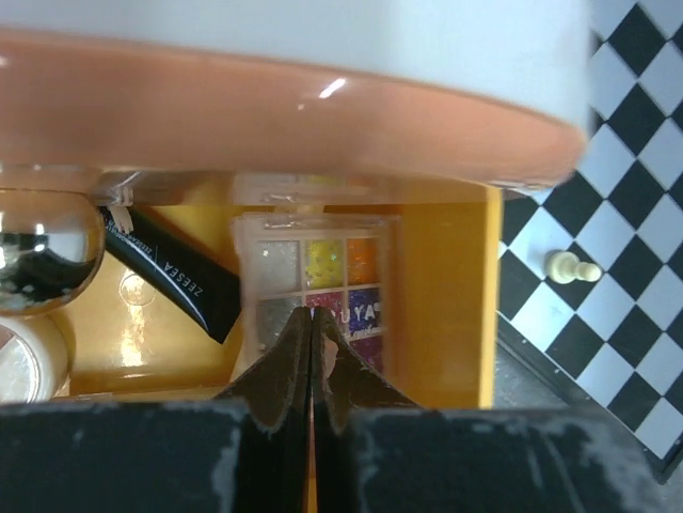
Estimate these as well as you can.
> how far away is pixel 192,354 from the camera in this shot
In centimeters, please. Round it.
18 cm
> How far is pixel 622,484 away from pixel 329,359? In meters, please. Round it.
0.07 m
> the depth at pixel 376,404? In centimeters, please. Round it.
7 cm
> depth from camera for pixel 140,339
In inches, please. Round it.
7 in
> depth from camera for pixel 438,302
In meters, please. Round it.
0.15 m
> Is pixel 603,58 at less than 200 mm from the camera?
nope
